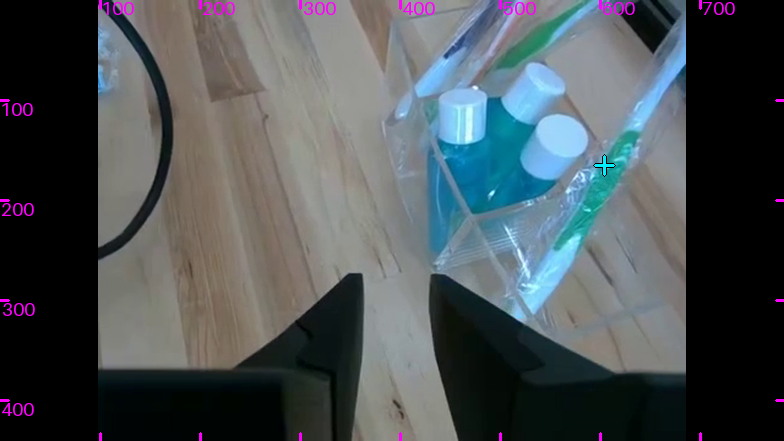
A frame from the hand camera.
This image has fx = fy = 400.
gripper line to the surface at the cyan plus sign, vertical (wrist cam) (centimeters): up: 2.0
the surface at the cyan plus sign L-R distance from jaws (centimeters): right: 9.2
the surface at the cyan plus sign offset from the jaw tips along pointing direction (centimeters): 6.7
